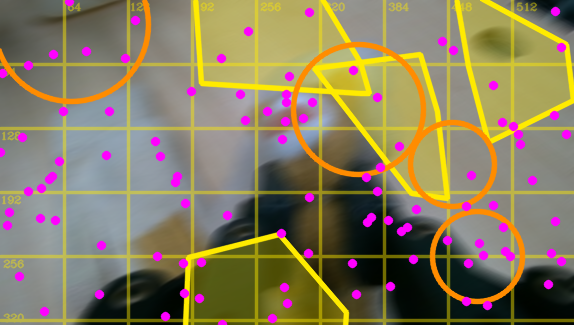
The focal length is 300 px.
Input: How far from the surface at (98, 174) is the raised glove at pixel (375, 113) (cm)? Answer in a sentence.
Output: Going straight from the raised glove at pixel (375, 113) to the surface at (98, 174) covers 19.5 cm.
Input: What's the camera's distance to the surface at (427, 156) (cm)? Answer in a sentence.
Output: Looking through the camera, the surface at (427, 156) is about 24.1 cm away.
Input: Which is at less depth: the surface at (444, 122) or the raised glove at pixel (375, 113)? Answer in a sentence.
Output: Measured from the camera, the closer of the surface at (444, 122) and the raised glove at pixel (375, 113) is the raised glove at pixel (375, 113).
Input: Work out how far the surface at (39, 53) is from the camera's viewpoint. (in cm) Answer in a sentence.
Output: The surface at (39, 53) sits 28.6 cm from the camera.
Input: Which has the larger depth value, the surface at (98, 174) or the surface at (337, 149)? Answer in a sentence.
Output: Looking at the surface at (98, 174) and the surface at (337, 149), the one further back is the surface at (98, 174).
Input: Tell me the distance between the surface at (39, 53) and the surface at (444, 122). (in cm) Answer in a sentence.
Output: A string stretched from the surface at (39, 53) to the surface at (444, 122) would measure 38.9 cm.
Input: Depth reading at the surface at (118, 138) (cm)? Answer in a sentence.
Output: The surface at (118, 138) sits 20.7 cm from the camera.
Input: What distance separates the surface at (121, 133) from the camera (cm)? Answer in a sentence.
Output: Relative to the camera, the surface at (121, 133) sits at a depth of 21.0 cm.
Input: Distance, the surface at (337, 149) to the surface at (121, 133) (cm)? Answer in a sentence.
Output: As the crow flies, the surface at (337, 149) to the surface at (121, 133) is 18.0 cm.
